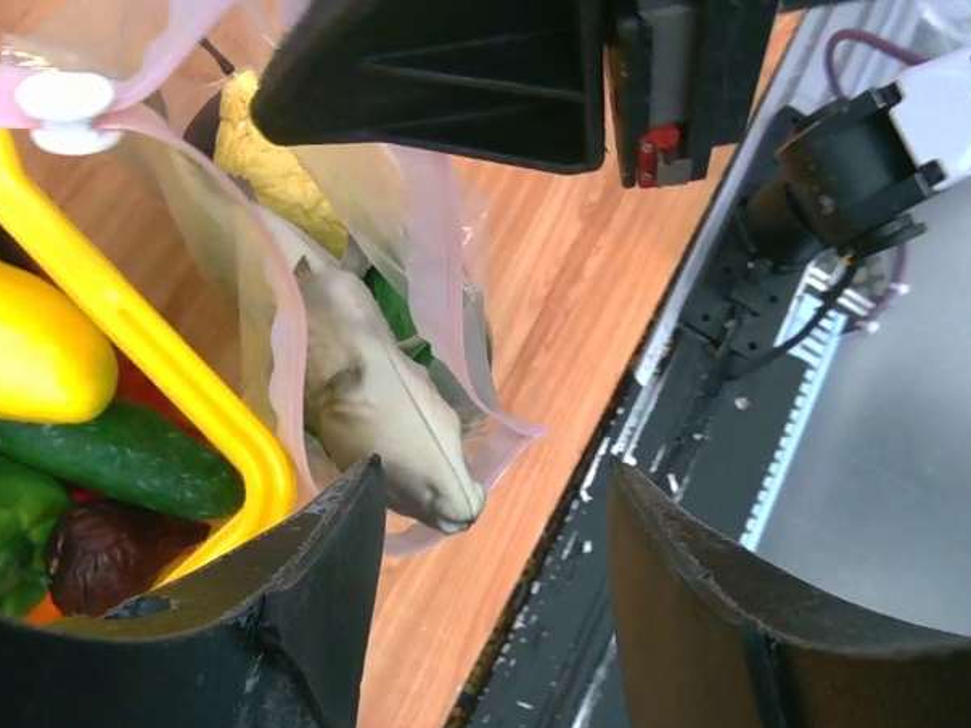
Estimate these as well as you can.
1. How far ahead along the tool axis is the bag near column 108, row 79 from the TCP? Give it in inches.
Approx. 1.9 in
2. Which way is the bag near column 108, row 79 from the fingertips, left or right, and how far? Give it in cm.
Left by 7.4 cm
